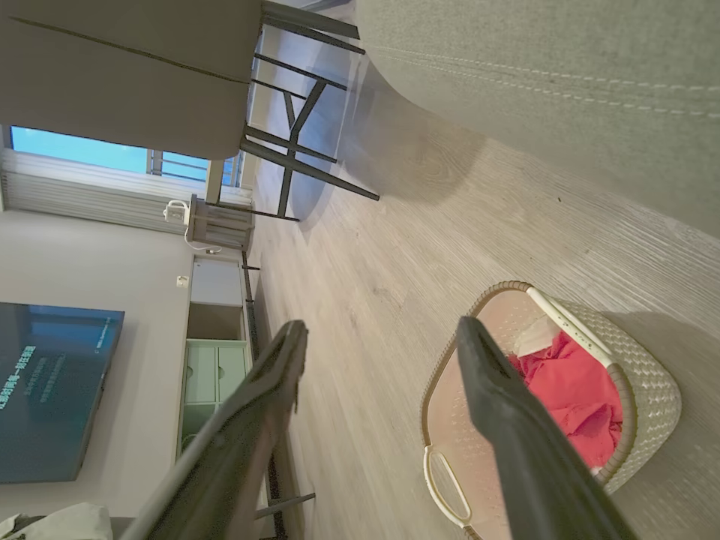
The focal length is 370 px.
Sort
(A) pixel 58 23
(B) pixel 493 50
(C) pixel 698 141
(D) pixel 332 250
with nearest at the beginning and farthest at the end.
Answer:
1. (C) pixel 698 141
2. (B) pixel 493 50
3. (A) pixel 58 23
4. (D) pixel 332 250

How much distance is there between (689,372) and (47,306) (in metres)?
3.042

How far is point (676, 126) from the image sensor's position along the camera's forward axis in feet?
0.501

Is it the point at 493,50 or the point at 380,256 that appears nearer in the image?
the point at 493,50

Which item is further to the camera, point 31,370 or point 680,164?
point 31,370

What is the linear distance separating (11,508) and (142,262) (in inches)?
75.71

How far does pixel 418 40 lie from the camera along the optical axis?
11.87 inches

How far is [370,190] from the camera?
118.7 cm

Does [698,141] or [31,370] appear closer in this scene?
[698,141]

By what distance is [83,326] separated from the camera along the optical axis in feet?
7.509

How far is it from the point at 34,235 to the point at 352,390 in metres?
3.234

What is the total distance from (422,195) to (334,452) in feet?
2.956

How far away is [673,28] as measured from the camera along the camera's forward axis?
135 mm

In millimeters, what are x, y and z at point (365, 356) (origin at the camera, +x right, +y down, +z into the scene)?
(18, 255, 1095)

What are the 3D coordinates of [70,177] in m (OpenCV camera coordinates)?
(-2.412, -0.773, 3.135)

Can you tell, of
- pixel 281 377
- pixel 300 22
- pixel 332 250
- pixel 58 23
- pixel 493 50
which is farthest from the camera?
pixel 332 250

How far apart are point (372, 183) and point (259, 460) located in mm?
1152

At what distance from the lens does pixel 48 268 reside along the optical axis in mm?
2737

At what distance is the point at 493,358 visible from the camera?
0.303ft

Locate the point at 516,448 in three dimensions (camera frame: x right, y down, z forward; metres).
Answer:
(0.030, 0.035, 0.070)

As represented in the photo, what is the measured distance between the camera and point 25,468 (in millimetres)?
1573

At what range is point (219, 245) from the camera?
3.233 m

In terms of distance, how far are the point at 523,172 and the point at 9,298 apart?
10.226ft
